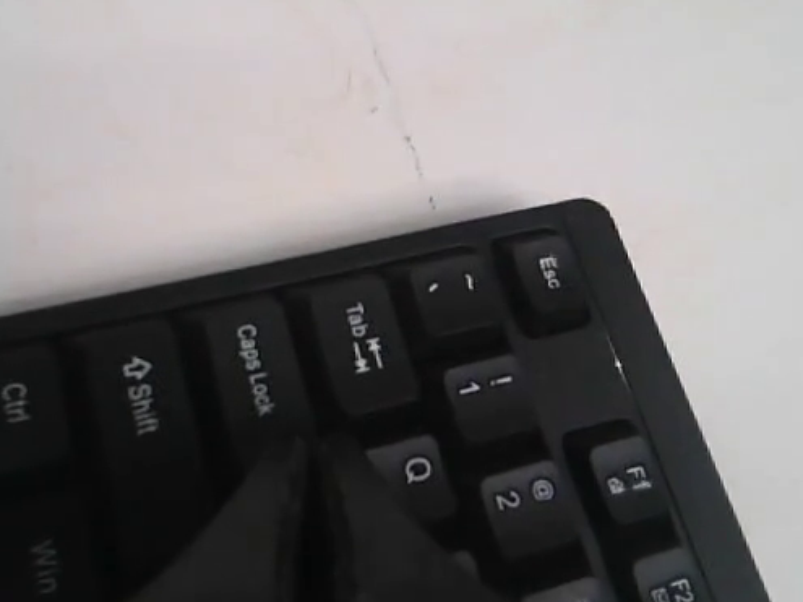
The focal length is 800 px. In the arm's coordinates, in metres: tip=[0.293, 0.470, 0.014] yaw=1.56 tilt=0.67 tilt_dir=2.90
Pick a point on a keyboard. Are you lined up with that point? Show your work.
Keyboard: at (41, 456)
Spot straight below the gripper: (277, 538)
Offset right in the picture ~ -0.040 m
Offset up in the picture ~ 0.012 m
Picture right, in the arm's axes = (cos(yaw), sin(yaw)) = (cos(1.56), sin(1.56)) = (0.011, 1.000)
Picture up, in the arm's axes = (-sin(yaw), cos(yaw)) = (-1.000, 0.011)
Move = offset right * picture right + offset up * picture up = -0.040 * (0.011, 1.000) + 0.012 * (-1.000, 0.011) = (-0.012, -0.040) m
Goal = tip + move = (0.293, 0.470) + (-0.012, -0.040) = (0.281, 0.430) m
Length of the move = sqrt((-0.012)**2 + (-0.040)**2) = 0.042 m
Lined up (within 0.02 m)? 0.042 >= 0.02, so no
